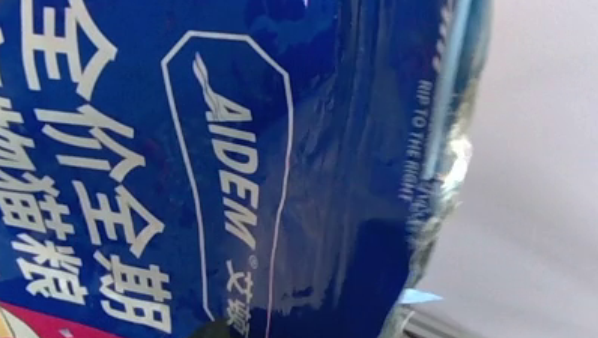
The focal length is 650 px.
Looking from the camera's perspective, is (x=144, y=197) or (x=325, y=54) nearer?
(x=325, y=54)

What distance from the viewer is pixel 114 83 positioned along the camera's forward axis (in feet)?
0.424

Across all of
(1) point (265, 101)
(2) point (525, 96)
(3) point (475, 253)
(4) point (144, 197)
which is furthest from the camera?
(3) point (475, 253)

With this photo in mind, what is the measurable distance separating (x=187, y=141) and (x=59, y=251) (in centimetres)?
5.7

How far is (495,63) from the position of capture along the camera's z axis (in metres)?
0.592

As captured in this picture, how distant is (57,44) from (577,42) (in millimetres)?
496

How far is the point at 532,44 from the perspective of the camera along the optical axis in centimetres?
55.8

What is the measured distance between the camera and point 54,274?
170mm

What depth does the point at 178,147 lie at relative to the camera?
134mm

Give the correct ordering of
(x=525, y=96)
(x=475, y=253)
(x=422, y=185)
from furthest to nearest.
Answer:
1. (x=475, y=253)
2. (x=525, y=96)
3. (x=422, y=185)

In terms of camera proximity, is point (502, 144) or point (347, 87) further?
point (502, 144)

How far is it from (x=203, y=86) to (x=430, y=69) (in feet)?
0.155

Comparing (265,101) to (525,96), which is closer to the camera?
(265,101)

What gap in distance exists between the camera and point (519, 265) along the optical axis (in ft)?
2.237

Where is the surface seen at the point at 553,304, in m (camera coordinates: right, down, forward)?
(0.277, 0.147, 0.676)

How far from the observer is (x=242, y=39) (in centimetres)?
11.8

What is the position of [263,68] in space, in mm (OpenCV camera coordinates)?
(-6, -18, 119)

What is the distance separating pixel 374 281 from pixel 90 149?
6.9 cm

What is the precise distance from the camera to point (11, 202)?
0.529ft

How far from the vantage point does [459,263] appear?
741 millimetres

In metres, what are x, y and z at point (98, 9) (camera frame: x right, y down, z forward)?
(-0.037, -0.029, 0.125)

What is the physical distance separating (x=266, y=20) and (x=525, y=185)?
0.565m
